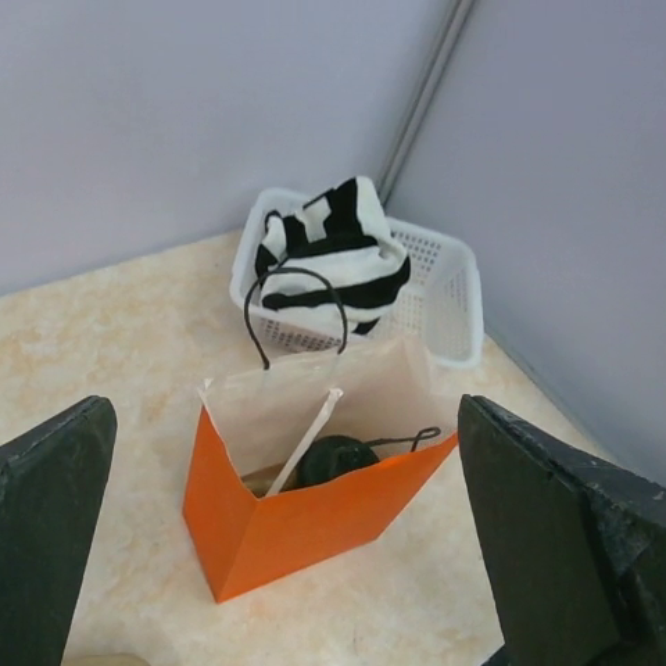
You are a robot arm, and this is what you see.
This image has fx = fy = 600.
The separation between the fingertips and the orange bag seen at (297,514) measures 14.2 in.
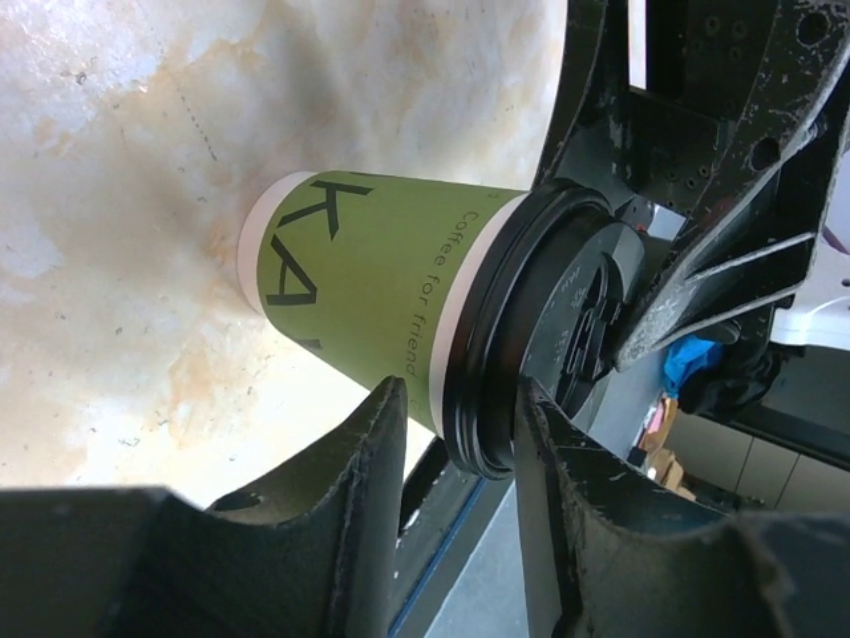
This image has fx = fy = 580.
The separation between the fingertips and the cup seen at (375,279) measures 1.5 in.
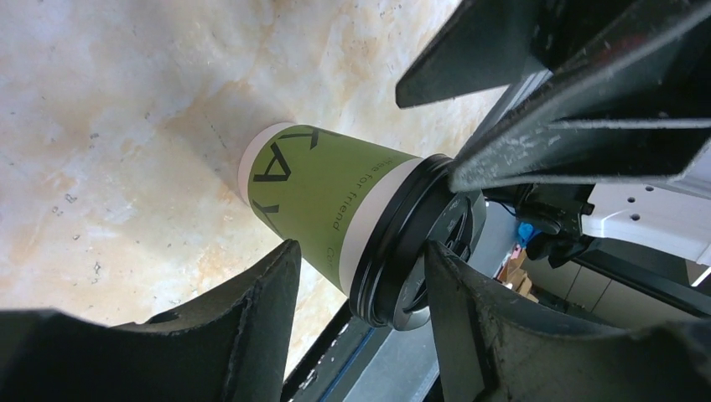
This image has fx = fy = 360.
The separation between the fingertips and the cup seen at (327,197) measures 1.1 in.
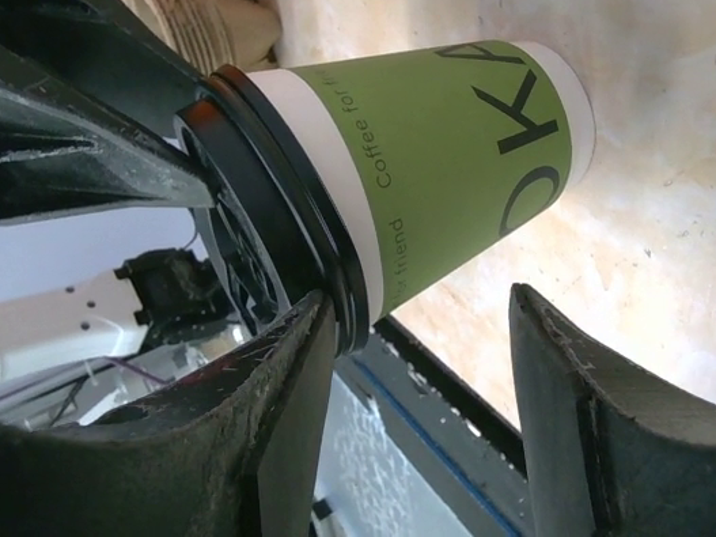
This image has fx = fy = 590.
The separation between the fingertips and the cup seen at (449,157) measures 1.5 in.
